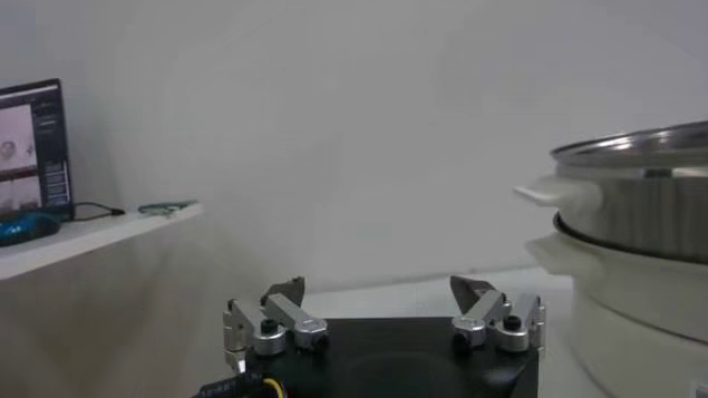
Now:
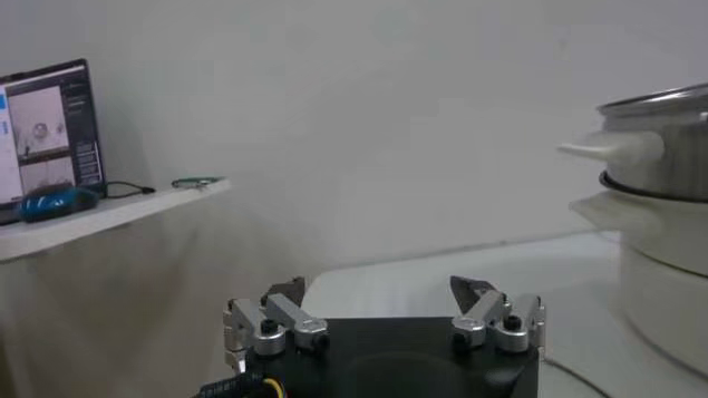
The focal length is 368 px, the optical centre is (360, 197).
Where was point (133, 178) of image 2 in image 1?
[102, 199]
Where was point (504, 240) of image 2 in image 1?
[473, 268]
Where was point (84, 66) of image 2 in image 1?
[57, 85]
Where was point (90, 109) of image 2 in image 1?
[62, 129]
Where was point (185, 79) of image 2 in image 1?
[161, 101]
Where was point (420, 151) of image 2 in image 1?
[393, 179]
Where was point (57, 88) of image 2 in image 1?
[28, 107]
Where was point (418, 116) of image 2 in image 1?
[391, 145]
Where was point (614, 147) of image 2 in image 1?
[559, 196]
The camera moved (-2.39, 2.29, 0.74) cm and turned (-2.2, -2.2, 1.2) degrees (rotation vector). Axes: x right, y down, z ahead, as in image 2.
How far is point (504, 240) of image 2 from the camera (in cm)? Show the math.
Same point in image 1: (473, 268)
Lens distortion: small
Without the rotation = (473, 268) rotated by (2.2, 2.2, -1.2) degrees = (489, 252)
Shift in x = 489 - 504 = -15 px
Pixels from centre = 489 - 360 = 129 px
Depth = (focal length · move right - pixels from centre · move ahead) / shift = (368 · (-2.39) - 129 · 0.74) / (-15) = (-879.52 - 95.46) / (-15) = -974.98 / (-15) = 65.0 cm
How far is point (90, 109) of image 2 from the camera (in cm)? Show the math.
Same point in image 1: (62, 129)
Lens distortion: small
Without the rotation = (62, 129) rotated by (2.2, 2.2, -1.2) degrees = (81, 123)
Shift in y = 123 - 109 = 14 px
Pixels from centre = 123 - 197 = -74 px
Depth = (focal length · move down - pixels from centre · move ahead) / shift = (368 · 2.29 - (-74) · 0.74) / 14 = (842.72 - (-54.76)) / 14 = 897.48 / 14 = 64.1 cm
